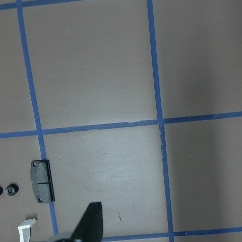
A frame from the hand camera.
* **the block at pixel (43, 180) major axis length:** 9 cm
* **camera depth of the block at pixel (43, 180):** 46 cm
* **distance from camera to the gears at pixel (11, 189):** 48 cm
